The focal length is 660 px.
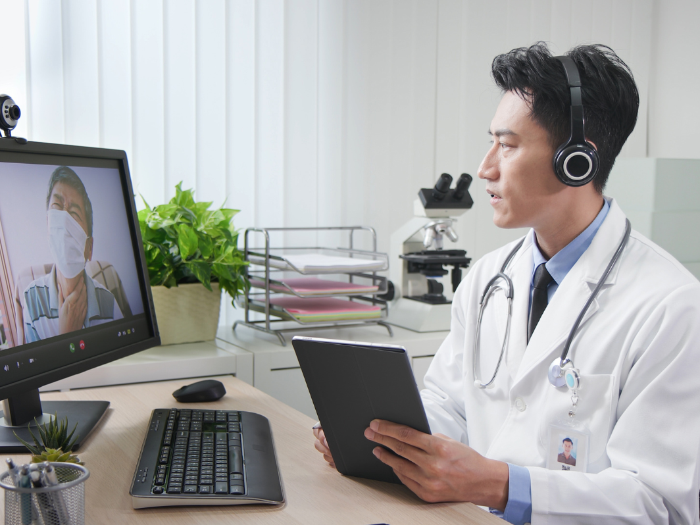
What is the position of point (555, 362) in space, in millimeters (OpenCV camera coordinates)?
(339, 166, 1086)

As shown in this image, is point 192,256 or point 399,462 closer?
point 399,462

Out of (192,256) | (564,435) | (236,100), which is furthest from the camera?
(236,100)

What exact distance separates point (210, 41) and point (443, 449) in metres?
1.54

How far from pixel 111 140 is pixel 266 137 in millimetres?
461

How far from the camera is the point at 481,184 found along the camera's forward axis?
244cm

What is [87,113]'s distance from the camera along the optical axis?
1887 millimetres

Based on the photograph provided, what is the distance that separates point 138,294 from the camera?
4.37 feet

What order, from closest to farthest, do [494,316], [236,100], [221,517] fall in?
[221,517]
[494,316]
[236,100]

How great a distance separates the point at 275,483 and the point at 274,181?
136 centimetres

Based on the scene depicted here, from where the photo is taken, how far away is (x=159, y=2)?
1.96 meters

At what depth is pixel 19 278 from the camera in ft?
3.41

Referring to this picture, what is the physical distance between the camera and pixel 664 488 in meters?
0.93

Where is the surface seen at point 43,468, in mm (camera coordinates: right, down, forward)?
(-330, 222, 728)

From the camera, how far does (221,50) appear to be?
2.04 m

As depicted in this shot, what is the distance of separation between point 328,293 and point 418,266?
15.1 inches

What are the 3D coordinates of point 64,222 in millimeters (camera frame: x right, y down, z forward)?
(-482, -68, 1139)

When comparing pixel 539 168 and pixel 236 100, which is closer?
pixel 539 168

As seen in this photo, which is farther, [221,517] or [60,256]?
[60,256]

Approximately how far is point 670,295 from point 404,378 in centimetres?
48

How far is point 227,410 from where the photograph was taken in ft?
3.95

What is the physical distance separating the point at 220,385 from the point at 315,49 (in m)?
1.26

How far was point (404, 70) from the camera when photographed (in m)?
2.31
